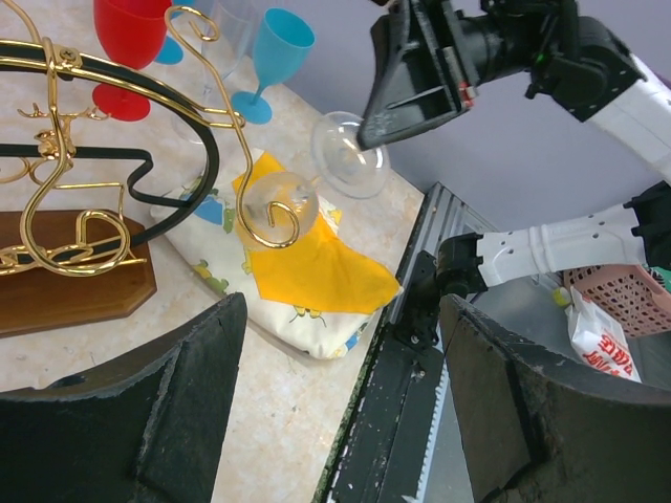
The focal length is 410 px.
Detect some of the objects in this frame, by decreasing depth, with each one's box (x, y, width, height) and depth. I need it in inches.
white plastic bag: [568, 287, 73, 95], 32.0 in
blue plastic goblet: [155, 0, 40, 65], 26.9 in
blue plastic goblet: [232, 8, 84, 116], 22.7 in
yellow and white cloth: [167, 149, 234, 209], 22.1 in
red plastic goblet: [92, 0, 80, 122], 18.4 in

